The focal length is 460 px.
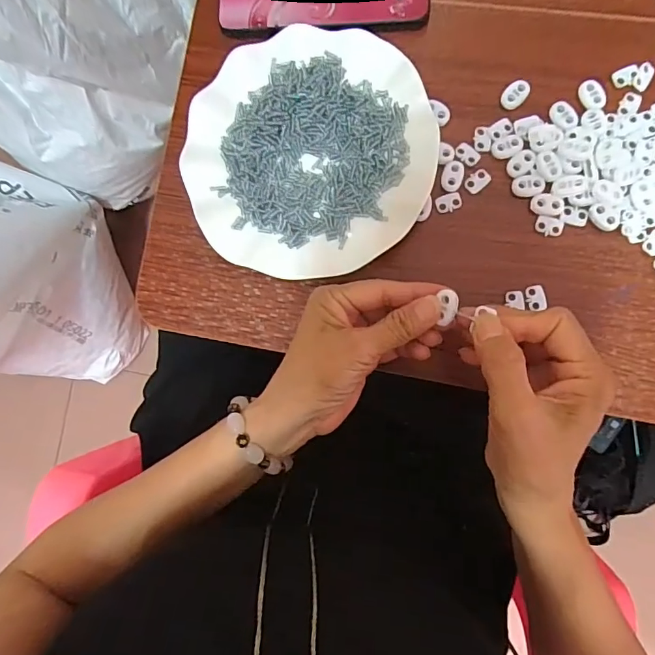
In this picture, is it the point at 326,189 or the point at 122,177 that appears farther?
the point at 122,177

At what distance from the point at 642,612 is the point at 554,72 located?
0.906 metres

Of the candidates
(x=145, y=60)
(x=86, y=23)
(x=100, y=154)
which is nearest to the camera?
(x=86, y=23)

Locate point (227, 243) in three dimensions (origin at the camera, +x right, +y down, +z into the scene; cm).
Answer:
(-7.4, -6.3, 34.5)

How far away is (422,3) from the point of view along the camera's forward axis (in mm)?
353

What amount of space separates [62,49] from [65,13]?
1.55 inches

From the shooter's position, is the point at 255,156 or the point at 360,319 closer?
the point at 360,319

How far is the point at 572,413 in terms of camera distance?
249 millimetres

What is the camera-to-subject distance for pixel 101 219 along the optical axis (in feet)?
2.530

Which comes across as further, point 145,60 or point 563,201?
point 145,60

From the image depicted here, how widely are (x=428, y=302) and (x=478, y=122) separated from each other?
0.535 ft

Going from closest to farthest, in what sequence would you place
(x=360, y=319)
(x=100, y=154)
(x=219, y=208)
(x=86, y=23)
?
1. (x=360, y=319)
2. (x=219, y=208)
3. (x=86, y=23)
4. (x=100, y=154)

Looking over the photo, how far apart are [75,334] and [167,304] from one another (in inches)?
19.59

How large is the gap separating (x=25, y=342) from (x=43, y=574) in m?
0.567

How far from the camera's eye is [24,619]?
27.6 cm

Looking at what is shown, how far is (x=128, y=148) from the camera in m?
0.701

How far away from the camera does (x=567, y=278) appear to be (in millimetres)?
337

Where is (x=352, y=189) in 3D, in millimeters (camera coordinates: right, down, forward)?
(19, -104, 348)

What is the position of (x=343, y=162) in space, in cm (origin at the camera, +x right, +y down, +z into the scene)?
(1.2, -12.5, 35.1)

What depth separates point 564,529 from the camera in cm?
26.4

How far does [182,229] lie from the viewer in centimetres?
37.8

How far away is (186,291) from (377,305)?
0.164 m

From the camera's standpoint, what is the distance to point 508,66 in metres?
0.356
